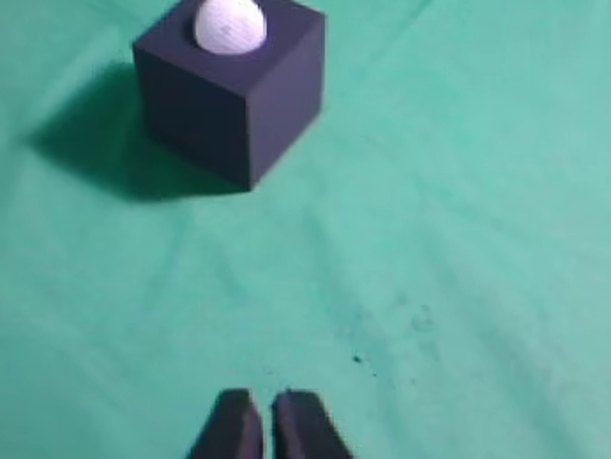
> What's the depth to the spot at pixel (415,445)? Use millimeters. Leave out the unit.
423
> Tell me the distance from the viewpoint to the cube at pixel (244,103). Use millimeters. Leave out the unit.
460
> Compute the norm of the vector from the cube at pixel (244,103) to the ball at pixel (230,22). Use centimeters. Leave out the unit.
4.9
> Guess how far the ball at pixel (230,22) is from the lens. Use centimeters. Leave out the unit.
47.2
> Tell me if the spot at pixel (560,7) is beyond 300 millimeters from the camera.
Yes.
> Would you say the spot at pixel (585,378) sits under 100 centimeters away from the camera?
Yes.
